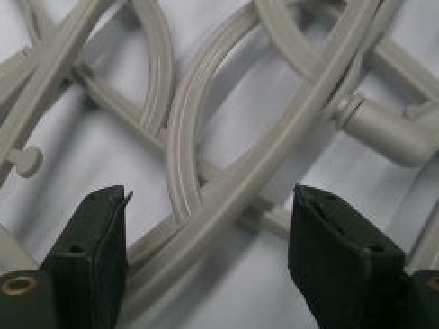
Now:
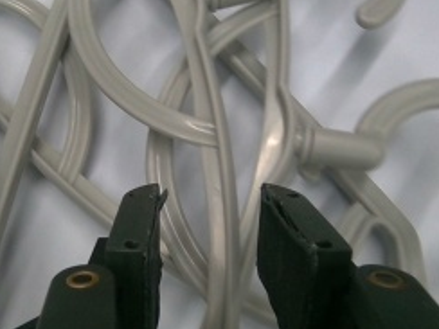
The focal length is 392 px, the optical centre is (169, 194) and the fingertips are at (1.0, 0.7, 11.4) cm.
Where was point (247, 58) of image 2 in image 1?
[343, 5]
